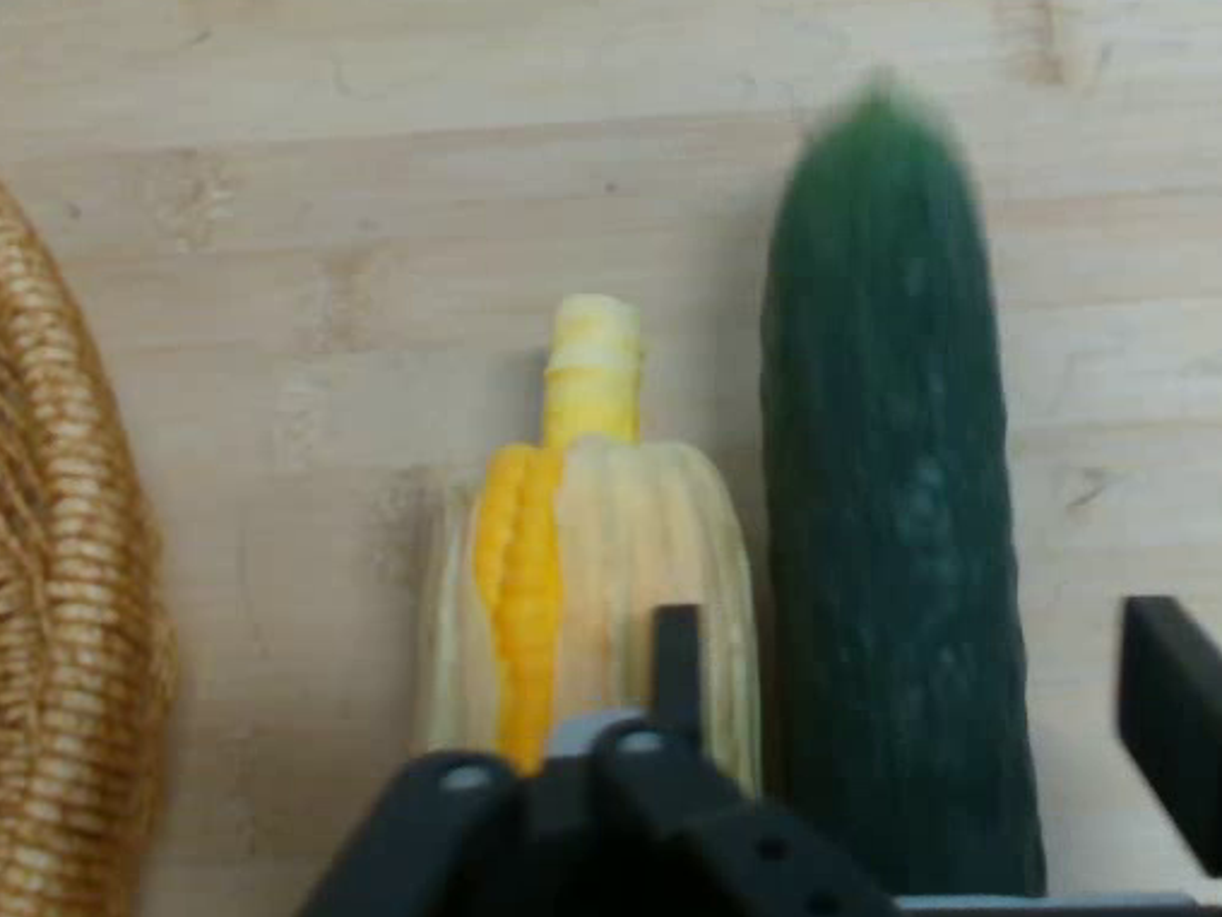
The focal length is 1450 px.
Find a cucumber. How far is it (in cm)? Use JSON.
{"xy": [900, 651], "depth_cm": 20.3}
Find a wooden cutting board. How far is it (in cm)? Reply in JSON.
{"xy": [323, 188], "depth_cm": 29.7}
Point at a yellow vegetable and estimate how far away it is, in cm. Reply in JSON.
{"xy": [595, 525], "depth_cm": 22.0}
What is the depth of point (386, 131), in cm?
30.1
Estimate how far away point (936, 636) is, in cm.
20.4
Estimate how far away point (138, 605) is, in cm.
19.9
